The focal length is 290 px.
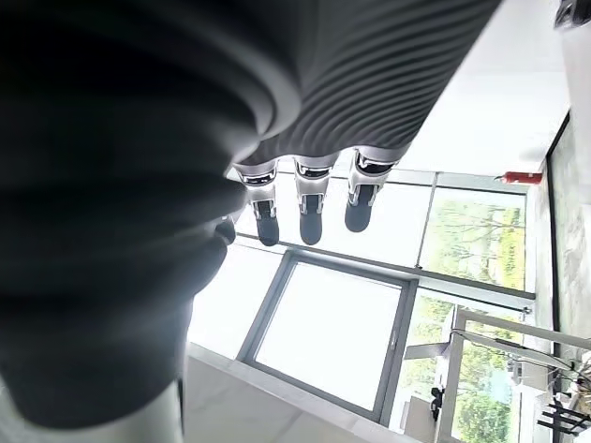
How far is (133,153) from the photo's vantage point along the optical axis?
1.85 inches

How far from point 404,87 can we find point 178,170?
58 millimetres

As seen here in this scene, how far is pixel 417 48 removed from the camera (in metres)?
0.066

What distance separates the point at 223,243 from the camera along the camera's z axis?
7.0 cm

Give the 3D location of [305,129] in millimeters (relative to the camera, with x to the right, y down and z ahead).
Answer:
(3, -25, 83)

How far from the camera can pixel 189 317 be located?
0.069 metres

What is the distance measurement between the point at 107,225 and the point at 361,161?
0.105m

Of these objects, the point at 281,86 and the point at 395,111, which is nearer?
the point at 281,86

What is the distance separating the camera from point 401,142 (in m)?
0.102

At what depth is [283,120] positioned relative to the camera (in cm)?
7.2

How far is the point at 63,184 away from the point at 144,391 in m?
0.044

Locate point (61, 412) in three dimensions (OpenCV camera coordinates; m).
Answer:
(-0.044, 0.036, 0.051)

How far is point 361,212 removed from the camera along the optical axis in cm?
16.8

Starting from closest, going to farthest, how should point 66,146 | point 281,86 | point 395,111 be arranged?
point 66,146
point 281,86
point 395,111

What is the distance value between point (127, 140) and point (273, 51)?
0.031 meters

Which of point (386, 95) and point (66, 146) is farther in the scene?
point (386, 95)

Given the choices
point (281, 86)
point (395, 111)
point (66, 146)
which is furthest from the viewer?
point (395, 111)

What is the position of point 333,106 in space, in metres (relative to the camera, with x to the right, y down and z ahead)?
(0.009, -0.029, 0.076)

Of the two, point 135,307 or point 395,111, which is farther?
point 395,111

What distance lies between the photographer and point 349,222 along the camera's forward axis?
0.179 metres

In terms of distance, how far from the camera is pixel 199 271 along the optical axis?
0.204 ft

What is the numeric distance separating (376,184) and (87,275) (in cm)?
13.1
